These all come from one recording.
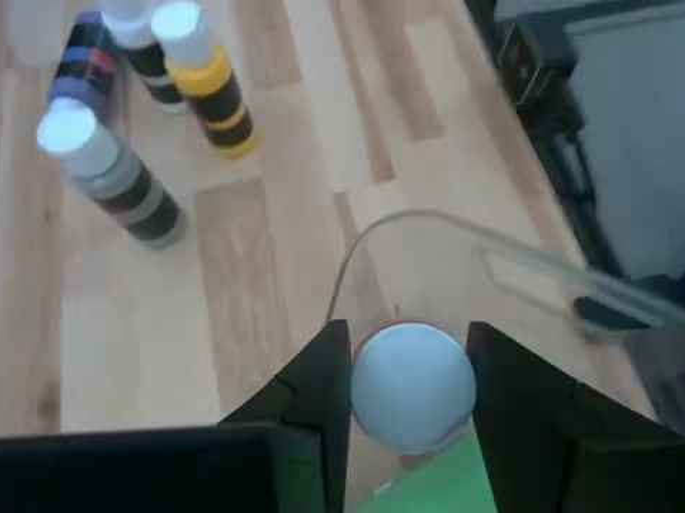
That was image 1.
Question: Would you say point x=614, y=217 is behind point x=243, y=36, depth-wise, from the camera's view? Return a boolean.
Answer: True

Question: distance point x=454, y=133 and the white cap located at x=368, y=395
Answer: 10.4 in.

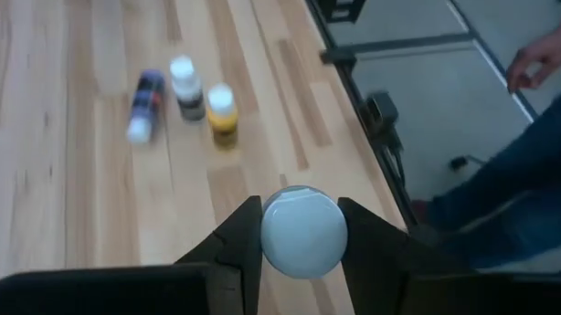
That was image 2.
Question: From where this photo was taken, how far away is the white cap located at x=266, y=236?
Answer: 3.6 in.

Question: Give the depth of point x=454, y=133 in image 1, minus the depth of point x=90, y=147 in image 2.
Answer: -2.2 in.

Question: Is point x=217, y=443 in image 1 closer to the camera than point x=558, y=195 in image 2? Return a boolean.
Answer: True

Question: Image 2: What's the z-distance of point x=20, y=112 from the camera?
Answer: 15.2 in.

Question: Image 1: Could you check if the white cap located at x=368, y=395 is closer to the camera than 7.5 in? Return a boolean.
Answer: True

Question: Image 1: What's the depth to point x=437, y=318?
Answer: 10.7 in.

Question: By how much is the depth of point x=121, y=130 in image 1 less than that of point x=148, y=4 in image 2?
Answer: 6.0 in.

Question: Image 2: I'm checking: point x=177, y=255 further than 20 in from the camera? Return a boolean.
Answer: False

